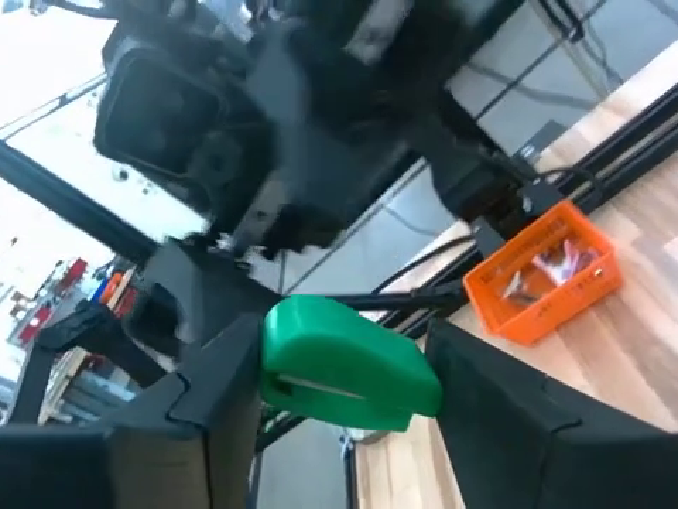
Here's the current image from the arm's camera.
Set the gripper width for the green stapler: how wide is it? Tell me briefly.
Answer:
Approximately 2.3 cm.
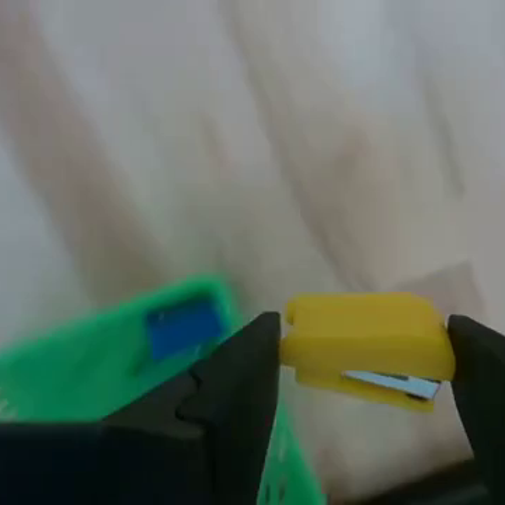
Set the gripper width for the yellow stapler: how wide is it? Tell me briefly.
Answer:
Approximately 2.3 cm.
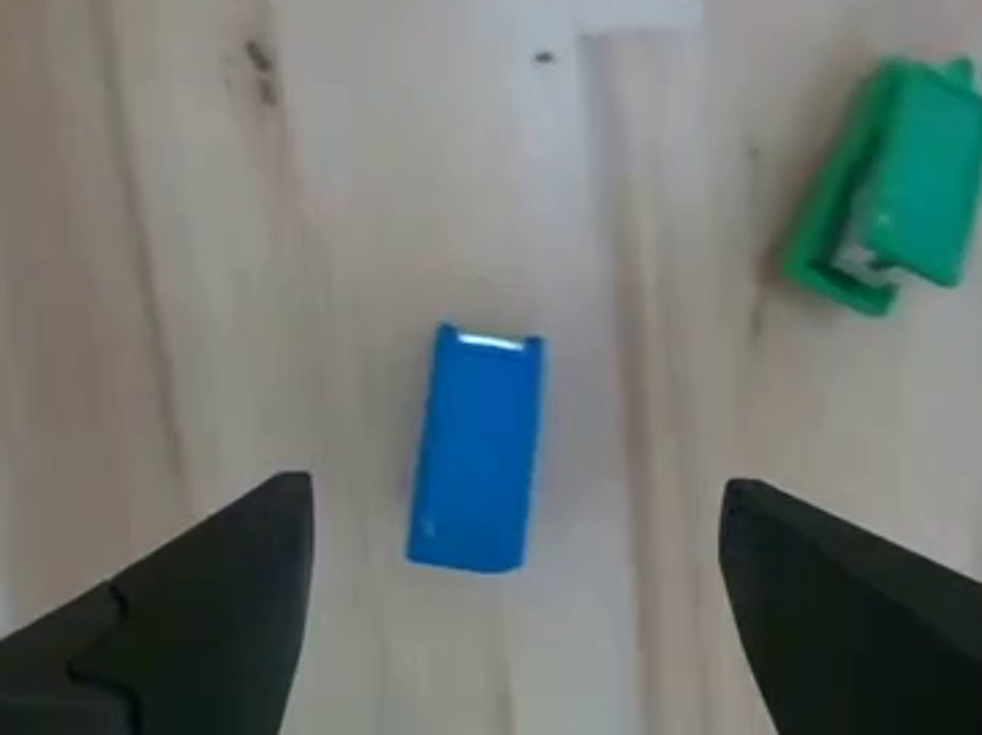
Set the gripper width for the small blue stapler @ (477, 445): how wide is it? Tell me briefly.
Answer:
Approximately 1.8 cm.
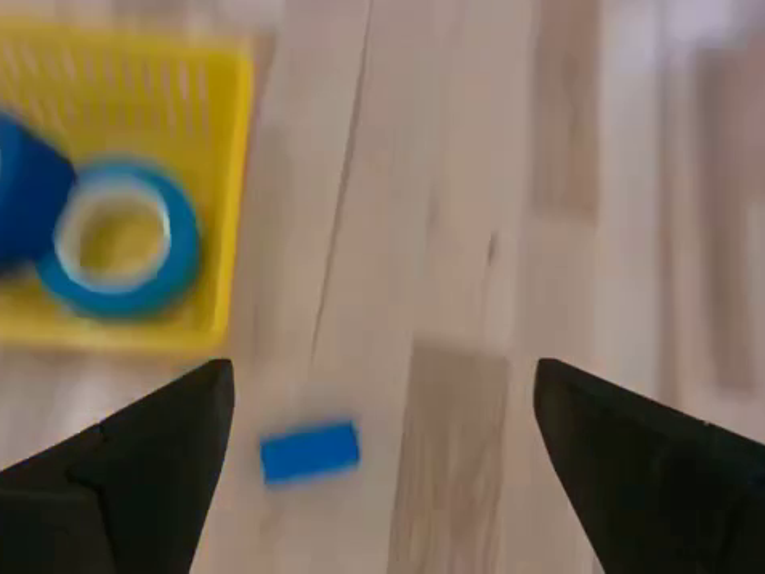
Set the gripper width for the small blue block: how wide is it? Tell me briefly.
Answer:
Approximately 1.7 cm.
